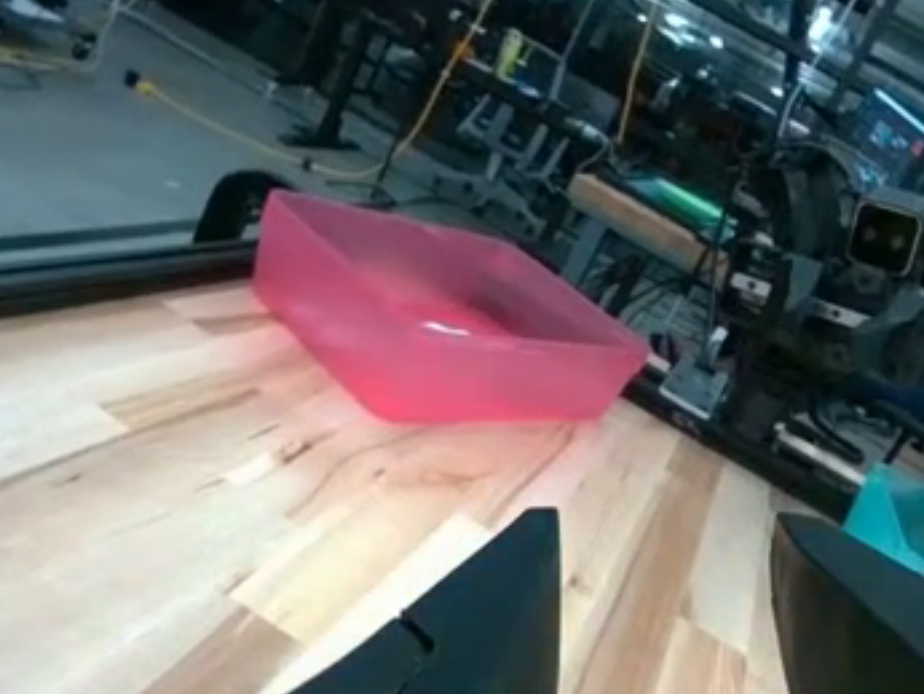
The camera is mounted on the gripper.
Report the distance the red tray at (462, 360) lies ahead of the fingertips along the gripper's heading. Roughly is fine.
0.40 m
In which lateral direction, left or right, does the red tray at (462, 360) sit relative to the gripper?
left
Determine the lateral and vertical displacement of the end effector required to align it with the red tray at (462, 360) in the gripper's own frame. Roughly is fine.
left: 0.09 m, down: 0.10 m
